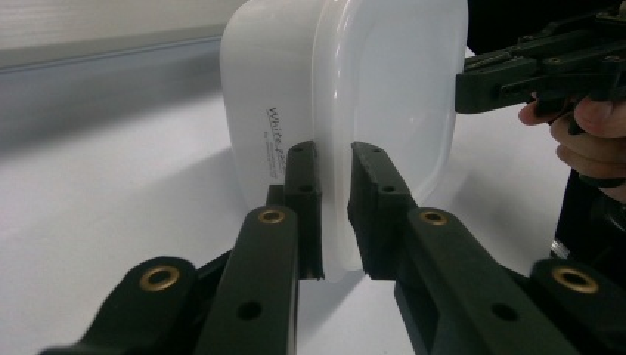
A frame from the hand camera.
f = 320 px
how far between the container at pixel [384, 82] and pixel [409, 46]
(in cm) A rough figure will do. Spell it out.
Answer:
Two centimetres.
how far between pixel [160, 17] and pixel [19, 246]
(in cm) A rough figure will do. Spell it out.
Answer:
Fifteen centimetres.
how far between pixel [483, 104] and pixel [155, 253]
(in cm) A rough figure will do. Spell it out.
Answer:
Eighteen centimetres.
